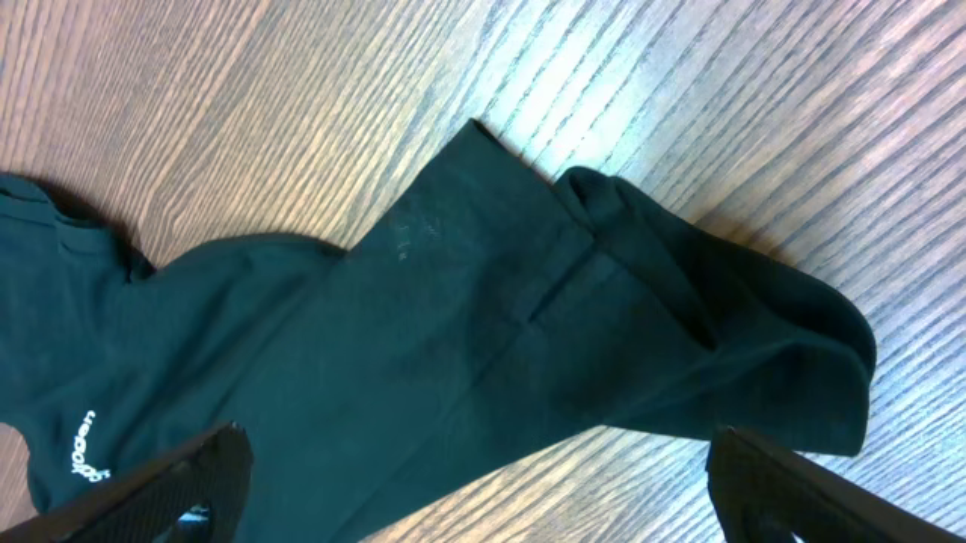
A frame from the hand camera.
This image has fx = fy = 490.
Is the black garment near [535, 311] positioned to the left or right of the gripper in this frame?
Right.
The black garment: still ahead of the fingertips after they advance 4.9 centimetres in the direction they face? Write 1 for yes and 0 for no.
1
